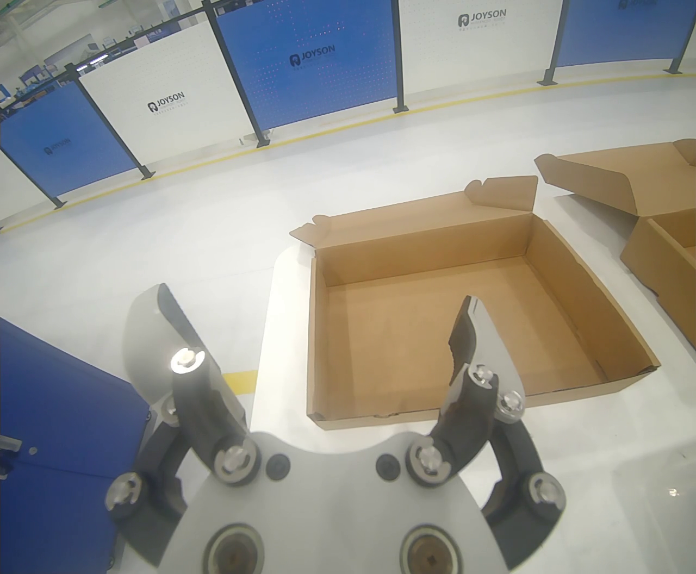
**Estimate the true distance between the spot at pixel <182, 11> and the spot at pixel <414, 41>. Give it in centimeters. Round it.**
205

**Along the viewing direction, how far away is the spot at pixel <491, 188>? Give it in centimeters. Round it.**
46

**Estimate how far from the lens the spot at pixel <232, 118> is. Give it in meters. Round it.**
2.68

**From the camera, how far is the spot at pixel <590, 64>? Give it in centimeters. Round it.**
229

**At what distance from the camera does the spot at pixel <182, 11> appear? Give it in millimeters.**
2010

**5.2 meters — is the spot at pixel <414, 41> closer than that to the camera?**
yes

